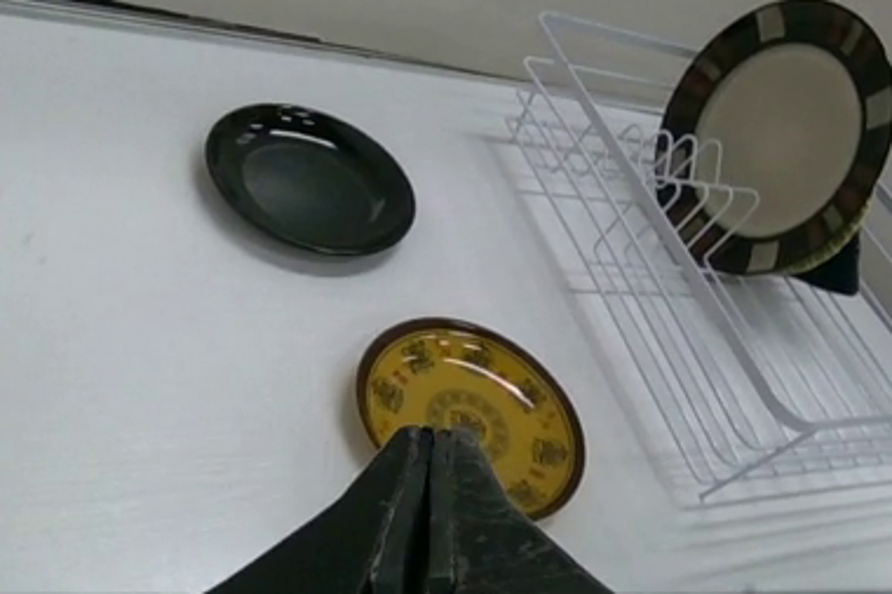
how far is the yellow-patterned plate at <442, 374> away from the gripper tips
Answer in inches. 17.0
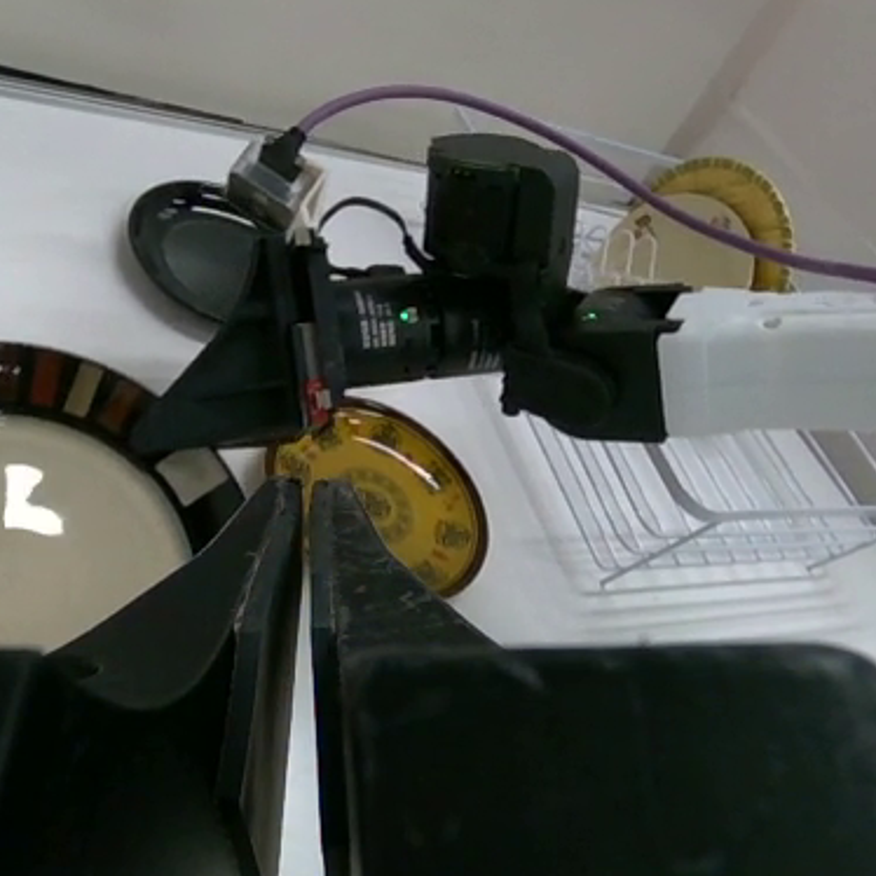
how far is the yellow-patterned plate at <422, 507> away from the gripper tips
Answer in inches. 17.5
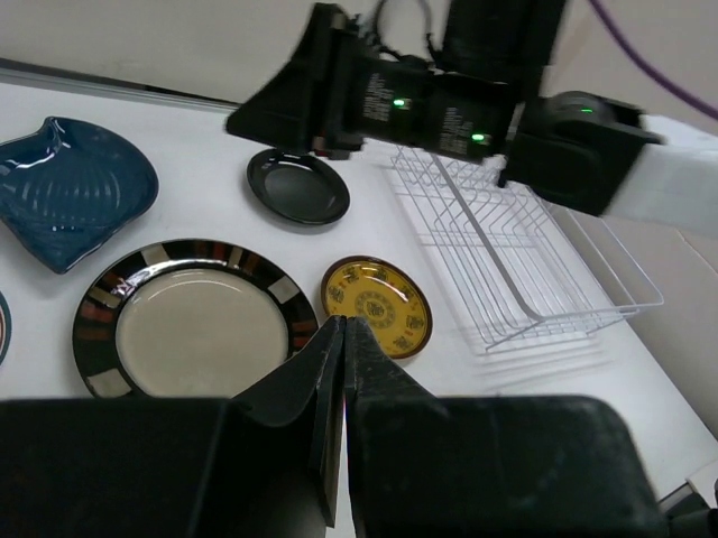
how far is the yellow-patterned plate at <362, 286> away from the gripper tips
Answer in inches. 16.3
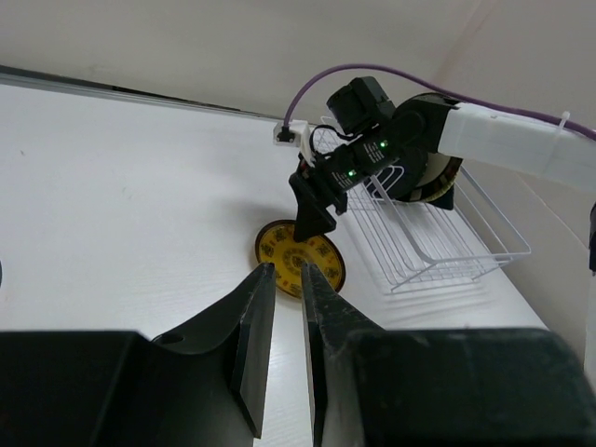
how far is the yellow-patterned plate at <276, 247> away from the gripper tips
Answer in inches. 16.3
